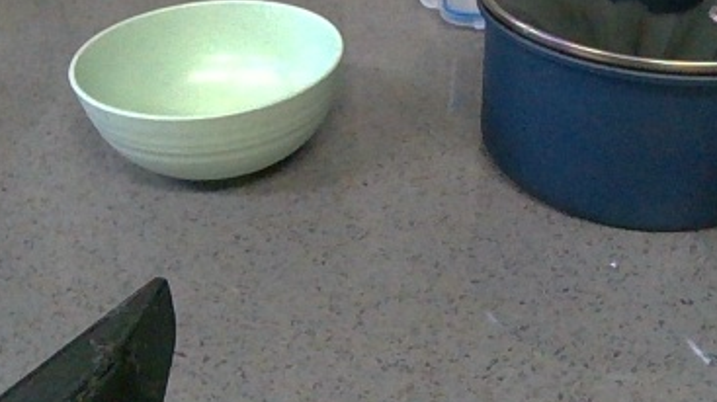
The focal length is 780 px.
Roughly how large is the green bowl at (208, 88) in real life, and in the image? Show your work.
Physical size ≈ 12.5 cm
Edges: (75, 89), (337, 89)
Apparent size = 337 - 75 = 262 px
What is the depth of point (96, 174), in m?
0.40
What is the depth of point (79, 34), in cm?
55.5
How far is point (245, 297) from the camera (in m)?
0.32
